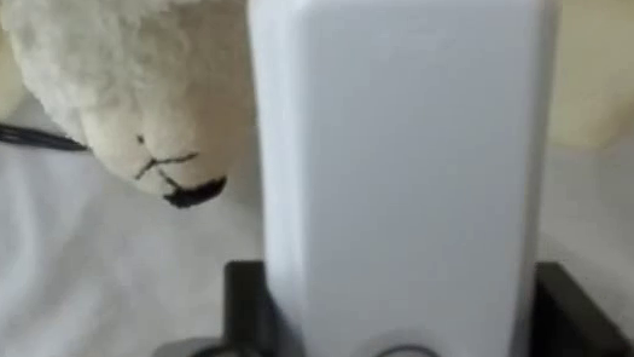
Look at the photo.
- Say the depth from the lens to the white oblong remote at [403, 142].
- 13.2 centimeters
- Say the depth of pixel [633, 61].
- 21.6 centimeters
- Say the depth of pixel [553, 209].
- 24.0 centimeters
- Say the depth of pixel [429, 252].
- 14.0 centimeters
